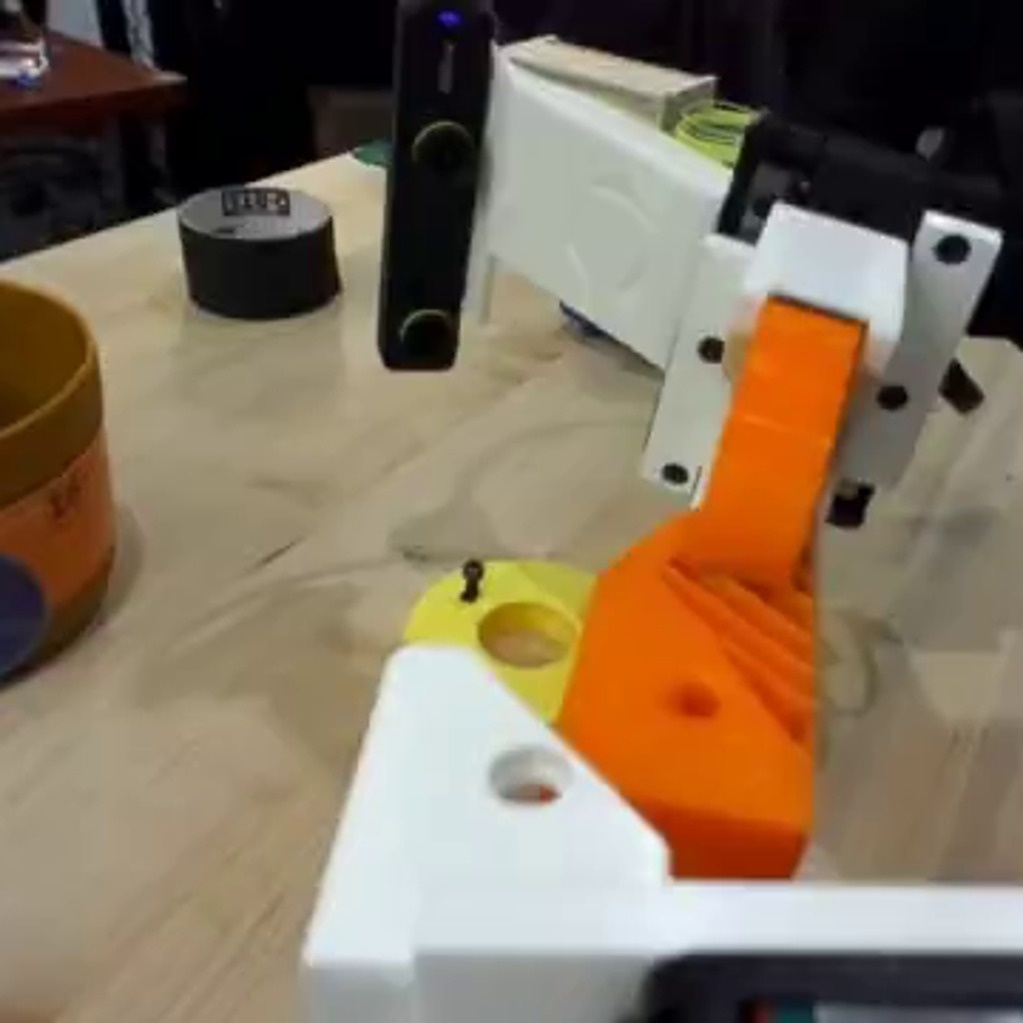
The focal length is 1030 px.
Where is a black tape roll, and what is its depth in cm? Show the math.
Pixel: (260, 254)
Endpoints: (186, 261), (332, 242)
Span in pixels = √((332 - 186)² + (261 - 242)²) = 147 px
True span ≈ 8.0 cm
Depth = focal length · true span / span in pixels = 1030 · 8.0 / 147 = 56.1 cm
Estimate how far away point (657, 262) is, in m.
0.291
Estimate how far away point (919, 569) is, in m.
0.476
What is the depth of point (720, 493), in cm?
18.6
